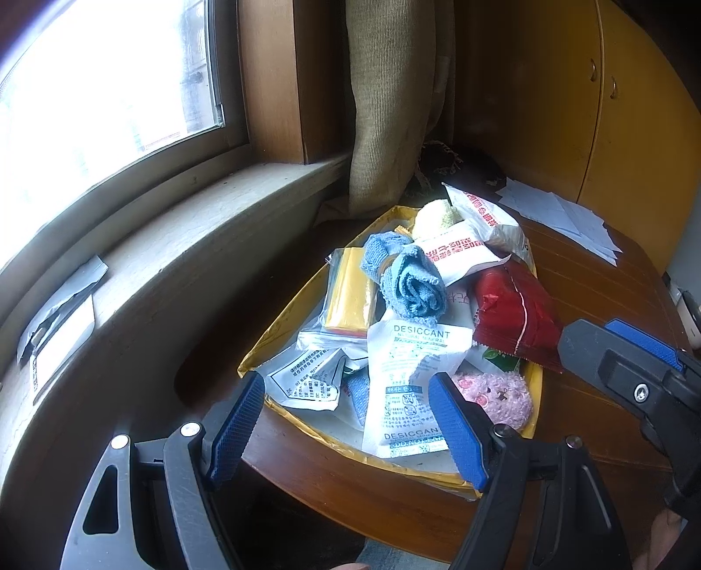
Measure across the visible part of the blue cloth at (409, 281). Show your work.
Real size ≈ 4.3 cm
Endpoints: (390, 266), (445, 310)
Size in the image = √((445 - 390)² + (310 - 266)²) = 70 px
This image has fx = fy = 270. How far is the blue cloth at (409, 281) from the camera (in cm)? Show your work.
Distance from the camera = focal length · real size / size in the image = 270 · 4.3 / 70 = 16.6 cm
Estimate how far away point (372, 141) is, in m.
0.289
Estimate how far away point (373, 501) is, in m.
0.141
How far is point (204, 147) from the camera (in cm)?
26.7
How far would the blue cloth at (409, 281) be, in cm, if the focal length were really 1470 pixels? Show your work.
Distance from the camera = focal length · real size / size in the image = 1470 · 4.3 / 70 = 90.3 cm
